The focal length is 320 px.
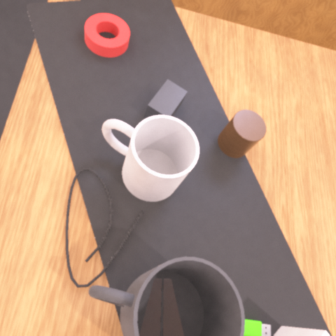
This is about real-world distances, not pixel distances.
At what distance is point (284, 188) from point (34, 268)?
32.4 centimetres

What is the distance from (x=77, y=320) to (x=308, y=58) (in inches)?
20.98

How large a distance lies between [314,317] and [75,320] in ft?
0.888

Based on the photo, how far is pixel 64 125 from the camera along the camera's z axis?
1.283ft

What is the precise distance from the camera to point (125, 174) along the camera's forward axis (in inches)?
14.44

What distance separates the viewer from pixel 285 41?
555mm

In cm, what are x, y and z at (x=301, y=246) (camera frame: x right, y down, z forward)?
(17.1, 10.1, 40.8)

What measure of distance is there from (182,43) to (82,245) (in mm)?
332

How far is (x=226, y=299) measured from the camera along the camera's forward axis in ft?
0.940

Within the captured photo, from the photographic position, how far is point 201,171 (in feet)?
1.352

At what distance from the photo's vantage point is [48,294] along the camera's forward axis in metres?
0.318

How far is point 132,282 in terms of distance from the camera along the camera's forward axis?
1.114ft

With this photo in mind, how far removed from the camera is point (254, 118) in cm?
40.2

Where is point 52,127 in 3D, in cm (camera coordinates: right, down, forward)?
(-14.1, -5.0, 38.9)
